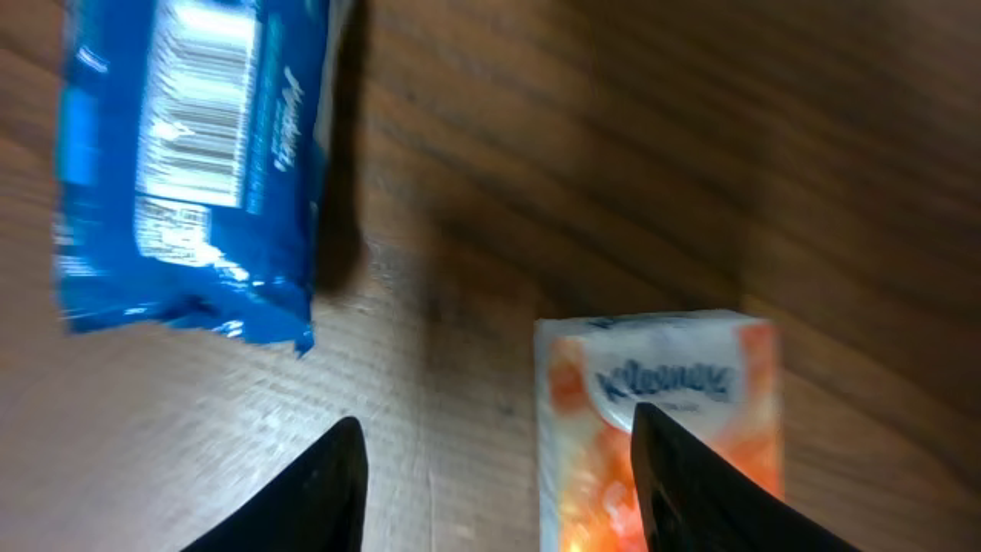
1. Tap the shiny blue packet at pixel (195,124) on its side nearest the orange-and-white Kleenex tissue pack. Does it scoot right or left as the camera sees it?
left
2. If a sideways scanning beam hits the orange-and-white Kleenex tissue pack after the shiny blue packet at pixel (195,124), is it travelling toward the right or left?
right
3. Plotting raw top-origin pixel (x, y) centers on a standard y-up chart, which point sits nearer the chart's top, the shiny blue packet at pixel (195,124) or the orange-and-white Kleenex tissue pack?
the orange-and-white Kleenex tissue pack
